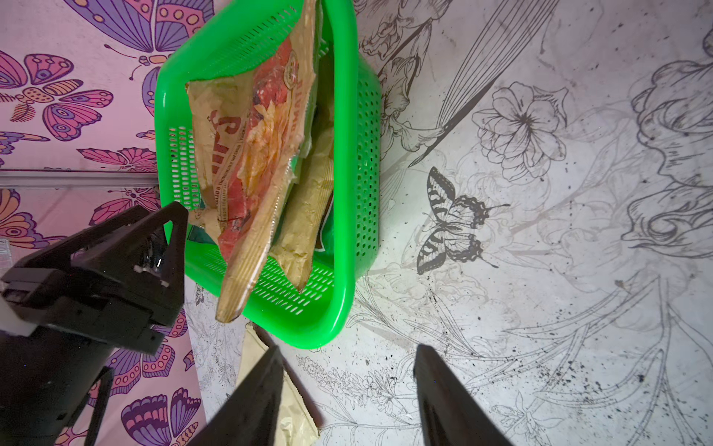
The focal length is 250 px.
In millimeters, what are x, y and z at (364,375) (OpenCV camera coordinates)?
(16, 171, 293)

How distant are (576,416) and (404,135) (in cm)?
23.3

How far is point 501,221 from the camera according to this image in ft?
0.62

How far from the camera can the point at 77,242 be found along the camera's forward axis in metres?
0.18

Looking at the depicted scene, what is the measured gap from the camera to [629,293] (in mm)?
150

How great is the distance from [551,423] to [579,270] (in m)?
0.11

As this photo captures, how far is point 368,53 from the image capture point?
0.24m

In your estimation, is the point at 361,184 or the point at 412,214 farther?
the point at 412,214

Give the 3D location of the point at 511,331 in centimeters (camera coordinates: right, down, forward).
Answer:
(12.4, 8.1, 19.2)

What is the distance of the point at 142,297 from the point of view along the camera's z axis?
0.528 feet

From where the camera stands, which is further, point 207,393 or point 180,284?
point 207,393

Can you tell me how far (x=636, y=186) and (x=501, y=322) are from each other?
0.381ft

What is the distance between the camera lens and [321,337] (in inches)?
7.15

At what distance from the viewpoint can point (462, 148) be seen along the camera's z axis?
201mm

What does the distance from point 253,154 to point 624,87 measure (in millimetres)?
263

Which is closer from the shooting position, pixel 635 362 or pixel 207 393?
pixel 635 362

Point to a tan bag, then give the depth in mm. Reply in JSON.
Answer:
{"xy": [309, 201], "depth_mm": 239}

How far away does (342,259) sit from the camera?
0.540 ft
